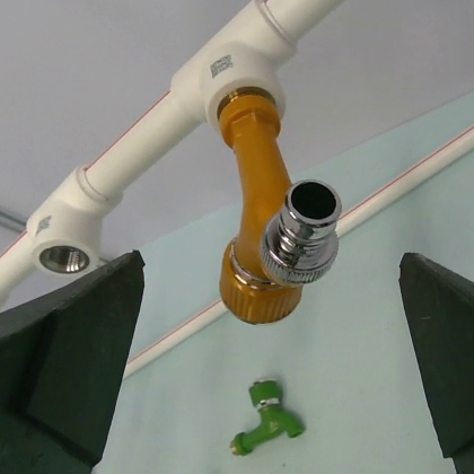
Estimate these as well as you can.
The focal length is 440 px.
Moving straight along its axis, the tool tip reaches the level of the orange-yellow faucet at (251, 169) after 1.6 inches.
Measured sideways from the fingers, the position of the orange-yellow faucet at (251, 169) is 0.3 inches to the left.
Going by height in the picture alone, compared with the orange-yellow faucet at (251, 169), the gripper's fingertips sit lower.
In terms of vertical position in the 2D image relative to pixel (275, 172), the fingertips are further down.
